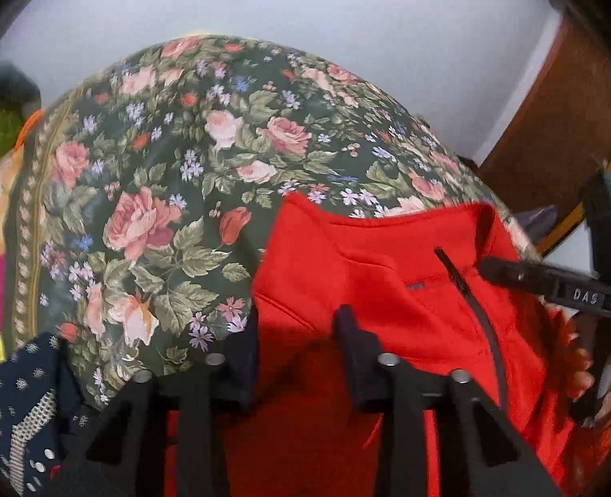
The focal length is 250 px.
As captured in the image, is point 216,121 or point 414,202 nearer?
point 414,202

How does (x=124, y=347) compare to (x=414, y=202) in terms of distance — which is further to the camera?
(x=414, y=202)

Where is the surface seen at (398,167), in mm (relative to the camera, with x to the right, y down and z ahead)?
(94, -81, 226)

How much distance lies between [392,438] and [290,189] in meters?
0.17

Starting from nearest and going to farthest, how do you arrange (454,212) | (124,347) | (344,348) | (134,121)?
1. (344,348)
2. (124,347)
3. (454,212)
4. (134,121)

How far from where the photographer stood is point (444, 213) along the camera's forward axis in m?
0.17

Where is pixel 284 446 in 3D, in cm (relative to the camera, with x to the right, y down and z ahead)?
(-0.8, 7.4, 7.0)

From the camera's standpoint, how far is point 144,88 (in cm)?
21.2

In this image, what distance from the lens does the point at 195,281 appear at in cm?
14.4

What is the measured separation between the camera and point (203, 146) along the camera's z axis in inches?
8.11

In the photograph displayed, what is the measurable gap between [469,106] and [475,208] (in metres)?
1.80

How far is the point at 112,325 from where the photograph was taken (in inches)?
4.68

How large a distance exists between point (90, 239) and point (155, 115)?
14.8 cm

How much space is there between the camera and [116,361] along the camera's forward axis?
11.1cm

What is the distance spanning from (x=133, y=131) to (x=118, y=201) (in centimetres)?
10.5

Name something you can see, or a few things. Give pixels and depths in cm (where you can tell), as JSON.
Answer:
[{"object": "dark patterned cloth", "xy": [16, 394]}, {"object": "floral bedspread", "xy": [160, 173], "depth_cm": 17.8}, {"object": "red zip-neck garment", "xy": [381, 282], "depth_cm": 11.5}, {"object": "wooden door", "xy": [562, 113]}]

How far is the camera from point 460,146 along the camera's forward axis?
62.97 inches

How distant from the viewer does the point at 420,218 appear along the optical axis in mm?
168
